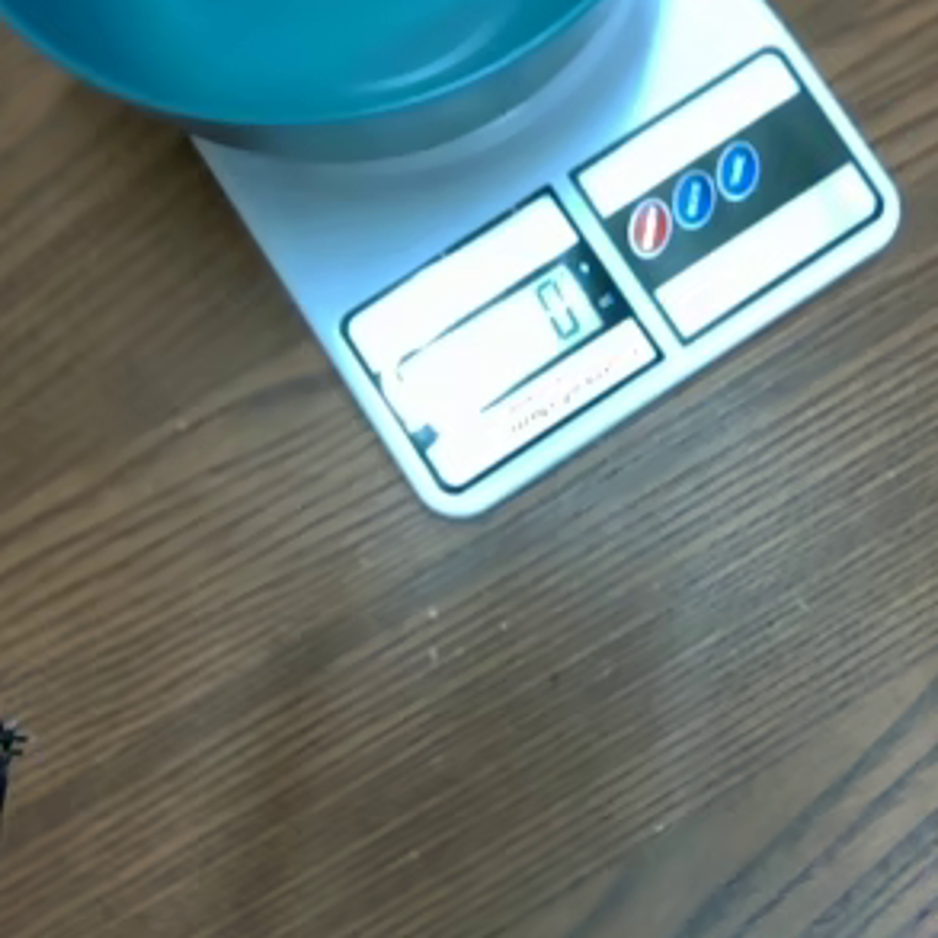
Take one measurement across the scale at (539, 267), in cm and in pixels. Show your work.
Real size ≈ 15.0 cm
Edges: (321, 338), (793, 42)
Size in pixels = sqrt((793 - 321)^2 + (338 - 42)^2) = 557 px
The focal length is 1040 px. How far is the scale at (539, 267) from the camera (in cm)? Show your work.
Depth = focal length * real size / size in pixels = 1040 * 15.0 / 557 = 28.0 cm
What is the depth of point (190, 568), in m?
0.285
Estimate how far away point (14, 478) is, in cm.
29.2
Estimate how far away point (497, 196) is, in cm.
27.7
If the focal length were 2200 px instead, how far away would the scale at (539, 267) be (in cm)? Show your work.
Depth = focal length * real size / size in pixels = 2200 * 15.0 / 557 = 59.2 cm
